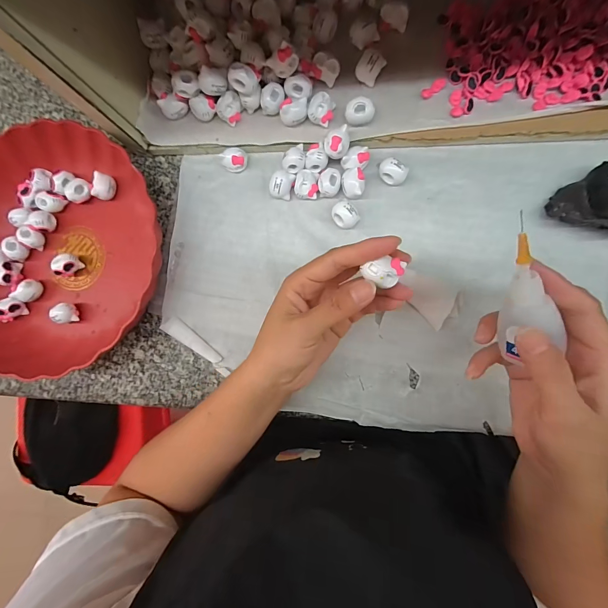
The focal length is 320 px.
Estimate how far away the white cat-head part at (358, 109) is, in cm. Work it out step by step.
Edge pixels: (344, 111), (375, 111)
Physical span ≈ 2.7 cm
Apparent span = 375 − 344 = 31 px
Distance from the camera = focal length × physical span / apparent span = 320 × 2.7 / 31 = 27.9 cm
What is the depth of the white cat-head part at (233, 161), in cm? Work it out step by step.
Edge pixels: (221, 160), (247, 160)
Physical span ≈ 2.6 cm
Apparent span = 247 − 221 = 26 px
Distance from the camera = focal length × physical span / apparent span = 320 × 2.6 / 26 = 32.0 cm
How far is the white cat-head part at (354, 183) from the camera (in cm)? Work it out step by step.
Edge pixels: (353, 167), (353, 199)
Physical span ≈ 2.9 cm
Apparent span = 199 − 167 = 32 px
Distance from the camera = focal length × physical span / apparent span = 320 × 2.9 / 32 = 29.0 cm
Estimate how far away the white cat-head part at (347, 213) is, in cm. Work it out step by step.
Edge pixels: (331, 215), (359, 215)
Physical span ≈ 2.6 cm
Apparent span = 359 − 331 = 28 px
Distance from the camera = focal length × physical span / apparent span = 320 × 2.6 / 28 = 29.7 cm
